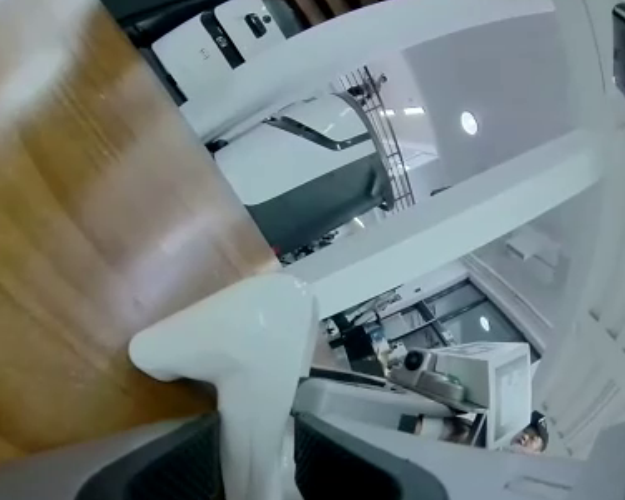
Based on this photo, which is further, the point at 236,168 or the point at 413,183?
the point at 413,183

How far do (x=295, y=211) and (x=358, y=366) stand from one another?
0.886m

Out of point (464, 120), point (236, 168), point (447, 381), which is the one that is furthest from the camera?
point (464, 120)

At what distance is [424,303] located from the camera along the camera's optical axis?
7194 millimetres

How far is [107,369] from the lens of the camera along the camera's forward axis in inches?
2.73

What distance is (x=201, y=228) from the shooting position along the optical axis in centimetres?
23.3

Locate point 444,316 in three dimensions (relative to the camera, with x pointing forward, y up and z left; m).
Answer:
(6.786, -1.749, -3.792)

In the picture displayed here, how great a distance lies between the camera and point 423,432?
5.02 inches

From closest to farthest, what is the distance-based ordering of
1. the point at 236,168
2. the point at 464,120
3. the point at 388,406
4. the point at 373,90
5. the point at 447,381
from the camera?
the point at 388,406 < the point at 447,381 < the point at 236,168 < the point at 464,120 < the point at 373,90

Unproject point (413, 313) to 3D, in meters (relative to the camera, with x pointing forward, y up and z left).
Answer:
(7.127, -1.749, -2.968)

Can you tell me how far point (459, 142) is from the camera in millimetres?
5969

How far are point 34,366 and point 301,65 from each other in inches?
49.40

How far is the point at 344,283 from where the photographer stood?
1.049 meters

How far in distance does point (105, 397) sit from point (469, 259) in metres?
8.804

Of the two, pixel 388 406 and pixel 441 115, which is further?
pixel 441 115

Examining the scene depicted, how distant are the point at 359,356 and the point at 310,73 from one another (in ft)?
5.210

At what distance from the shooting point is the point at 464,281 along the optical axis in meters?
7.354

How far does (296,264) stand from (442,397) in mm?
1064

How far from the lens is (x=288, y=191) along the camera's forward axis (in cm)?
129.8

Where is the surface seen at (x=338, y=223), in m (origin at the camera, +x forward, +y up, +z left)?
(1.455, 0.151, -0.146)

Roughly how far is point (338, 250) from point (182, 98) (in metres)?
1.310

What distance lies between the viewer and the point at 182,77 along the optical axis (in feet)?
4.145

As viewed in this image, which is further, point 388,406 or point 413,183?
point 413,183
